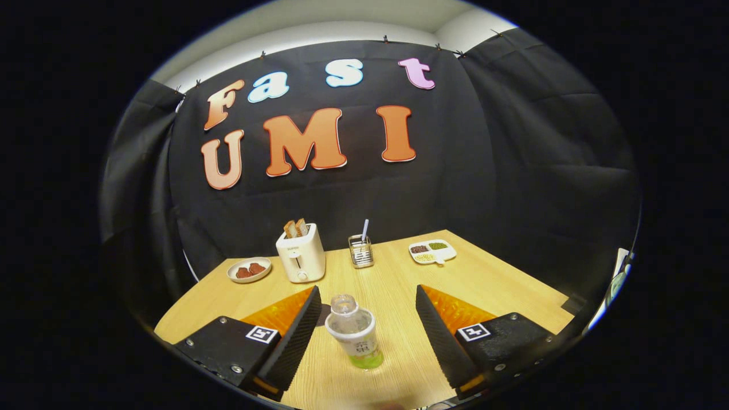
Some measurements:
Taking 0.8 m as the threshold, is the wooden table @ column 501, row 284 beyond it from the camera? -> No
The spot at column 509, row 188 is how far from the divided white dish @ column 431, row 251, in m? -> 0.559
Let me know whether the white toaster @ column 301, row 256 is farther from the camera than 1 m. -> No
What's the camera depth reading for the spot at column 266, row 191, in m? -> 0.748
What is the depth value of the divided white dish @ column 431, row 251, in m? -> 0.598
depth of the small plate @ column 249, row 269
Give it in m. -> 0.570
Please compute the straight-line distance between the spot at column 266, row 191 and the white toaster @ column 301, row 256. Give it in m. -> 0.429
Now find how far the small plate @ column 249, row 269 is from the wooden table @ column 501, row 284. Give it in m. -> 0.823
